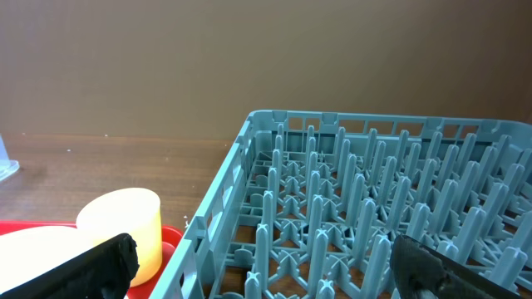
Q: As seen in the picture, which way should the gripper move horizontally to make room between itself and the rack located at (374, 208)?
A: left
Q: If the robot picked up the cup located at (125, 224), would it need to carry it left or right to reach the rack located at (374, 208)?
A: right
Q: Does a forward translation of 300 millimetres carry the gripper's fingertips past the point level with the cup located at (125, 224)?
A: yes
